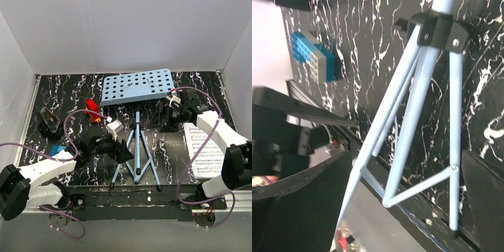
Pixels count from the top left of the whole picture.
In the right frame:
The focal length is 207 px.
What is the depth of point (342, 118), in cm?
28.0
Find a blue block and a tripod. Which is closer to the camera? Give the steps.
Blue block: at (314, 55), depth ≈ 43.1 cm
Tripod: at (413, 121), depth ≈ 25.3 cm
Compare the depths: 25.3 < 43.1
Answer: tripod
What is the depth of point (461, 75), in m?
0.218
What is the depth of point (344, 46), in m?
0.409
